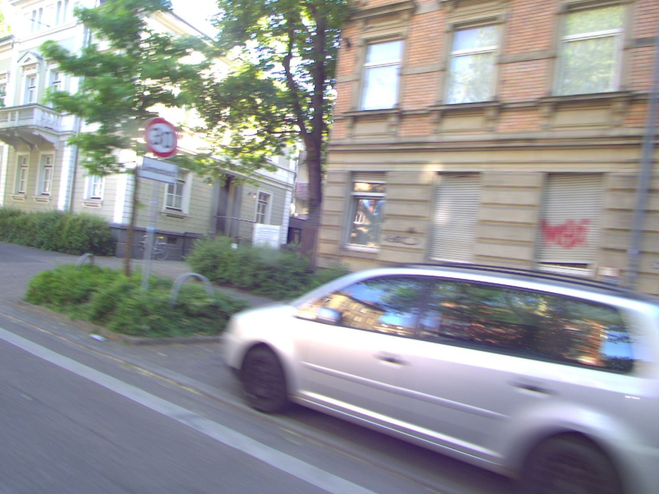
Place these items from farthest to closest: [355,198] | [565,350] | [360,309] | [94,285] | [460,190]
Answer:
1. [355,198]
2. [460,190]
3. [94,285]
4. [360,309]
5. [565,350]

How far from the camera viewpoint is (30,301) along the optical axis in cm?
742

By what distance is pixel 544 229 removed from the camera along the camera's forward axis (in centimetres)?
943

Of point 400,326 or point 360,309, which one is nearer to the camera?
point 360,309

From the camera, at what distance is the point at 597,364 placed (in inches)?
114

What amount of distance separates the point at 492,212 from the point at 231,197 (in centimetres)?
1547

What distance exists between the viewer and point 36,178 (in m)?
19.7

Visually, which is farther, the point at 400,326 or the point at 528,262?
the point at 528,262

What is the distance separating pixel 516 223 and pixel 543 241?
68cm

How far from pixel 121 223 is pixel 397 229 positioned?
11.4 m

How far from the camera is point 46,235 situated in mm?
16050

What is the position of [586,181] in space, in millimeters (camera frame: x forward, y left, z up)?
(9120, -5380, 1329)

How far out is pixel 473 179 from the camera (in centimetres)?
1026

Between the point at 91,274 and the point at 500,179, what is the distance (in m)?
8.78

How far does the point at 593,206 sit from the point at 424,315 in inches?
293

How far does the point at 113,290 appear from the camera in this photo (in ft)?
21.9

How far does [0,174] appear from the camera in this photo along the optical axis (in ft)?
72.0

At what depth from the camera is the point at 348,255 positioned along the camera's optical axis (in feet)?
37.9

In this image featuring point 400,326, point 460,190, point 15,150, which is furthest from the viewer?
point 15,150

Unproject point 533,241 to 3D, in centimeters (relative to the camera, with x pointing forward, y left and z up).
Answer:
(929, -439, 11)

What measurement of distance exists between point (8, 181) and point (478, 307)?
24.7 m

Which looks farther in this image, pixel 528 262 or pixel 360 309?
pixel 528 262

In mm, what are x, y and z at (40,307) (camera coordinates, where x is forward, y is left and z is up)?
(7125, 4919, -993)
